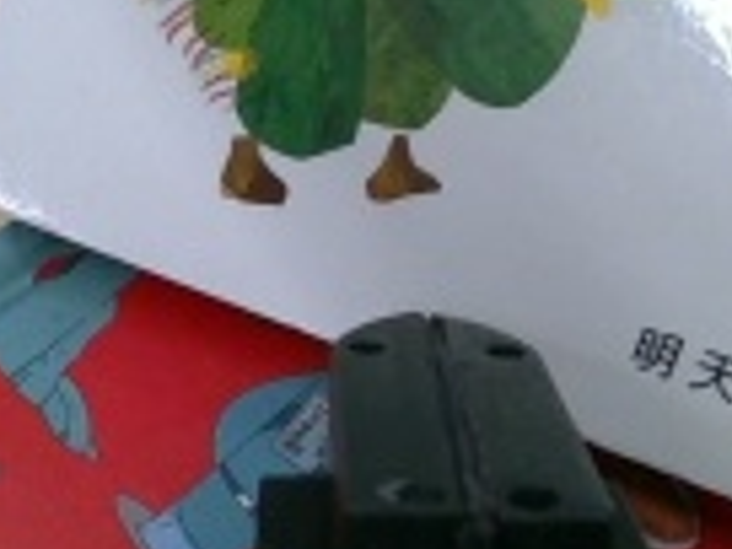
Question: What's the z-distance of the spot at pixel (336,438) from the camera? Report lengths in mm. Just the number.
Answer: 77

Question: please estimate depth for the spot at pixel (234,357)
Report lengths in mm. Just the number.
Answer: 121

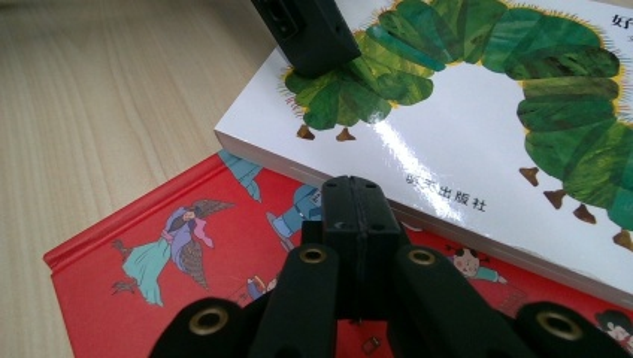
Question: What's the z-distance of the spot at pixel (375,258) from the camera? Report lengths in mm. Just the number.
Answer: 70

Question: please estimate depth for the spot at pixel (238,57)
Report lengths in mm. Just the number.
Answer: 174

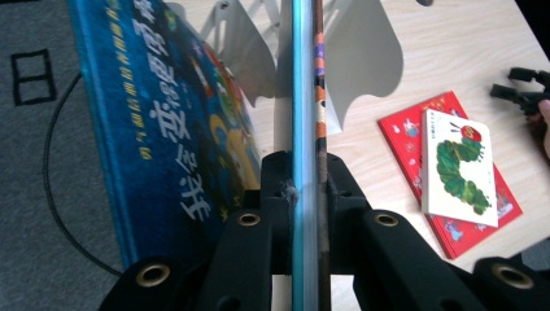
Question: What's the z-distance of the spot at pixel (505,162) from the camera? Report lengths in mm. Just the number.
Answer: 517

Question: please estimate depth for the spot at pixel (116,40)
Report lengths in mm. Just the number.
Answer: 154

